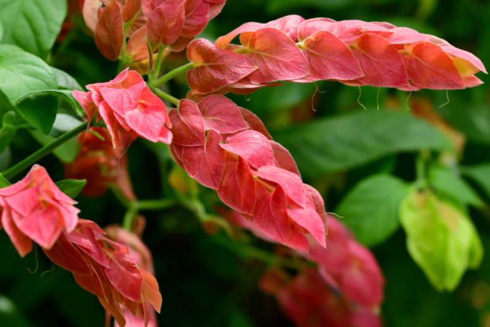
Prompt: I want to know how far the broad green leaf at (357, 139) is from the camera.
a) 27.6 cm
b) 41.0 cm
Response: a

